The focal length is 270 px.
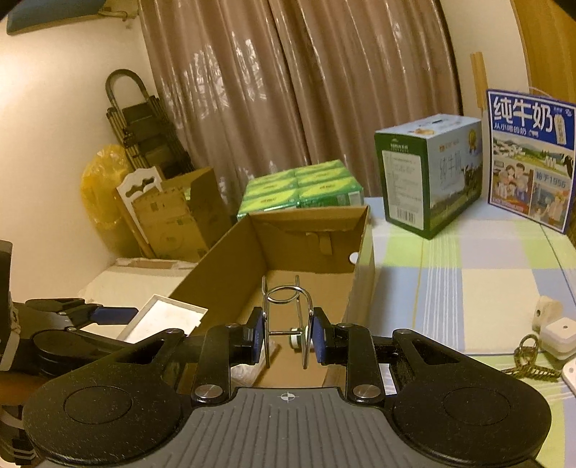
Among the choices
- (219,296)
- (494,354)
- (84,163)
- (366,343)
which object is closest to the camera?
(366,343)

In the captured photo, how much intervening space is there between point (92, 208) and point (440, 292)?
1.653 metres

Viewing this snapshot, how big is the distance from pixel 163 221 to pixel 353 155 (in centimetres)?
107.6

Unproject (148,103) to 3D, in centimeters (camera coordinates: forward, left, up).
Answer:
(156.8, 102.2, 106.0)

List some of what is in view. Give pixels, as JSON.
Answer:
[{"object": "white charger", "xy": [557, 332]}, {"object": "bent wire rack", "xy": [286, 306]}, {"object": "small white roller", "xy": [295, 338]}, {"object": "brass chain", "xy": [529, 360]}]

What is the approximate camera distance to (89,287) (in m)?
1.280

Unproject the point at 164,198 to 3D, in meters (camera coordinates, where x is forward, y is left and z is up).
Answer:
(1.130, 0.565, 0.233)

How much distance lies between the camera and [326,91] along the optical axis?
123.1cm

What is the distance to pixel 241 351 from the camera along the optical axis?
0.090 meters

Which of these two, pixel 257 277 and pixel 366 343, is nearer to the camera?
pixel 366 343

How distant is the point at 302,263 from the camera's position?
48.6 cm

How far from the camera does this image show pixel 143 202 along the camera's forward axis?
119.1 centimetres

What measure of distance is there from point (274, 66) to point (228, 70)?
31.3cm

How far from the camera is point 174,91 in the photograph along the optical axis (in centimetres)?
156.1

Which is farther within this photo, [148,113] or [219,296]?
[148,113]

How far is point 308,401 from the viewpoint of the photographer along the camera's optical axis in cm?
5.5

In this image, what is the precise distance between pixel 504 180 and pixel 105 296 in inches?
65.33

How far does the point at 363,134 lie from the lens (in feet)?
4.485
